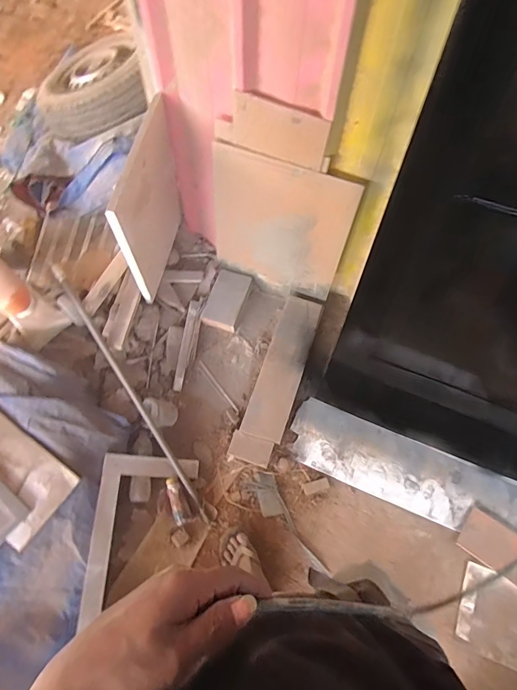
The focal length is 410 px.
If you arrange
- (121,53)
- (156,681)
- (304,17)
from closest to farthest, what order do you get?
(156,681) → (304,17) → (121,53)

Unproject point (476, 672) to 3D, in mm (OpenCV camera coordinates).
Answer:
(602, 903, 1142)

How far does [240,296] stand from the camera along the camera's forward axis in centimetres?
161.9

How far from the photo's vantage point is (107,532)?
124.5cm

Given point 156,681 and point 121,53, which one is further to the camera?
point 121,53

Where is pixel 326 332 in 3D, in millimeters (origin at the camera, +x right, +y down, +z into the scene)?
(259, -50, 1582)

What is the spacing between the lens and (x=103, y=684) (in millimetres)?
271

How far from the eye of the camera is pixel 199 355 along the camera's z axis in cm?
157.3

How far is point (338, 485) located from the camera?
138.8 cm

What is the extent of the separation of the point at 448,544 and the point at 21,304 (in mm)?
1532

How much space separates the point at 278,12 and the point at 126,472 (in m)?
1.304

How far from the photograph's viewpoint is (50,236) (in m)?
1.623

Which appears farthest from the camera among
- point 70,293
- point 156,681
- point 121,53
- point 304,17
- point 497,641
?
point 121,53

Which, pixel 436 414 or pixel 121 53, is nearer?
pixel 436 414

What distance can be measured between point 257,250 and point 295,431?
671 mm

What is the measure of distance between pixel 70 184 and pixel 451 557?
1842 mm

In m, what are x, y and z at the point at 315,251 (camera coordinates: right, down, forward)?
(0.198, -0.322, 1.431)

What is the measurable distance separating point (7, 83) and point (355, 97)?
1.965 m

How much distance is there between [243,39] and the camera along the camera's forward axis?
97.9 cm

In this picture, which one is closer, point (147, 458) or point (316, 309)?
point (147, 458)

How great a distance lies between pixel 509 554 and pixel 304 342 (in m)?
0.924

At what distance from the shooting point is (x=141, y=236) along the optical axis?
1307 millimetres

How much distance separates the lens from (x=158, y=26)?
3.457 feet
